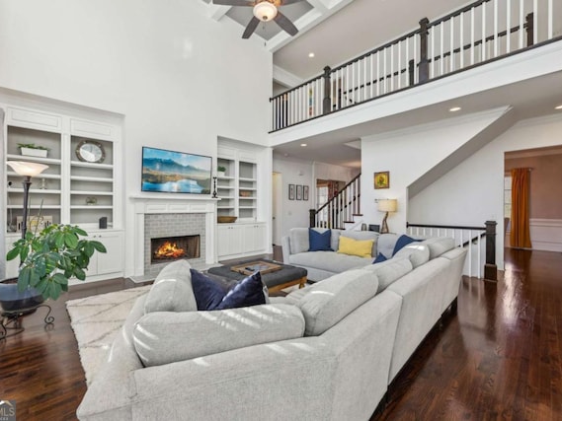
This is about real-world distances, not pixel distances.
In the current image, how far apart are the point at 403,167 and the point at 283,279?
12.6 feet

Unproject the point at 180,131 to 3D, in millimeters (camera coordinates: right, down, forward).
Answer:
(-1906, -1486, 5164)

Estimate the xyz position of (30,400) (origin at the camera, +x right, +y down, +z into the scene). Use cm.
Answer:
(-152, 115, 162)

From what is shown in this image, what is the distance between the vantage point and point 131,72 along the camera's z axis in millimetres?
4565

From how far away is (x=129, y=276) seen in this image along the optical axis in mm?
4452

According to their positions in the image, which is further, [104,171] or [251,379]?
[104,171]

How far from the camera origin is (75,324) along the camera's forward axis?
102 inches

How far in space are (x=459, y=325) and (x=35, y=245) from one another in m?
4.06

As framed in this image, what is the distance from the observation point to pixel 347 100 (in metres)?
6.90

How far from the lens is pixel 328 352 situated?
103 centimetres

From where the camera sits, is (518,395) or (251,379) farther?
(518,395)

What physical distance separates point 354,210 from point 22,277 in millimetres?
6226

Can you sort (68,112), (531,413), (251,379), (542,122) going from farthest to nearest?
(542,122), (68,112), (531,413), (251,379)

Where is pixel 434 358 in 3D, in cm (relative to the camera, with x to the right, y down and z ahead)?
(119, 116, 224)

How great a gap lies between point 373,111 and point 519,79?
186 cm

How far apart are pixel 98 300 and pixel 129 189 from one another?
196 centimetres

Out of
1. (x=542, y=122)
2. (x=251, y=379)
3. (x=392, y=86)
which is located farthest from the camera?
(x=392, y=86)

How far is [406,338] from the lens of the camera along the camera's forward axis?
1.85m

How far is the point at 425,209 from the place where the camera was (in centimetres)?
615

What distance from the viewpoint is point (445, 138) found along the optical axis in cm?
506

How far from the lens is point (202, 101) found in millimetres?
5496

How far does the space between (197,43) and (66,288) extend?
5.02 meters
